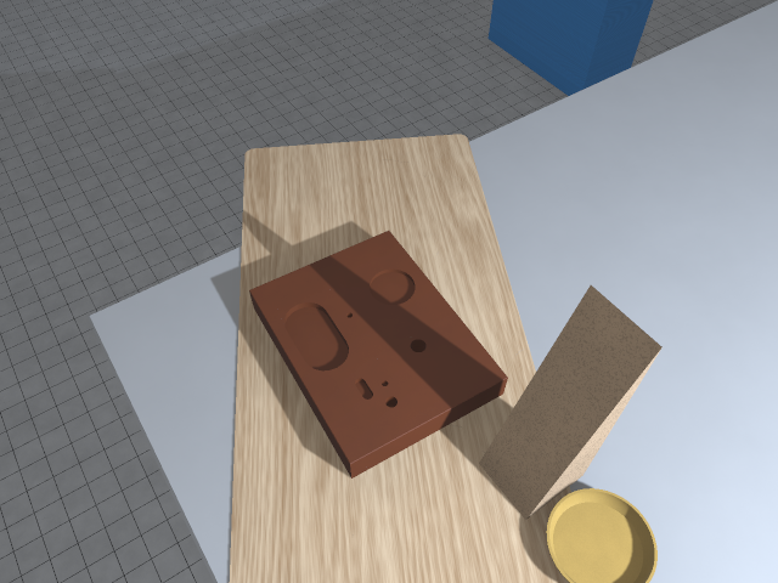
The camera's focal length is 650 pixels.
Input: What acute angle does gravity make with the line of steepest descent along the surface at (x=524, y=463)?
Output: approximately 18°
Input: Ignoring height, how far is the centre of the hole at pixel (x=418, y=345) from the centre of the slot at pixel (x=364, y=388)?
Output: approximately 0.05 m
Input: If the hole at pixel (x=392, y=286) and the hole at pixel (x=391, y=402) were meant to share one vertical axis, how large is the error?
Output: approximately 0.10 m
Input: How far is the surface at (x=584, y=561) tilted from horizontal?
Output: approximately 0°
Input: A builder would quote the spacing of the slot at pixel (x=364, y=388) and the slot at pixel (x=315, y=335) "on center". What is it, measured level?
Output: approximately 0.06 m
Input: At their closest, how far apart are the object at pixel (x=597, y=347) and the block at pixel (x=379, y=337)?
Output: approximately 0.03 m
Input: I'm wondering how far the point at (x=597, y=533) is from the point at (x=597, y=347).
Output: approximately 0.14 m
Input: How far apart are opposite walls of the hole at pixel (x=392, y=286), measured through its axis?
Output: approximately 0.03 m
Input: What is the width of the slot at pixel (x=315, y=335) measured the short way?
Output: approximately 0.03 m
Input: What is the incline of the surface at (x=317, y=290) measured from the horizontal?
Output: approximately 0°
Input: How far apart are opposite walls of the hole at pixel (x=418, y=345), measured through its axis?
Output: approximately 0.01 m
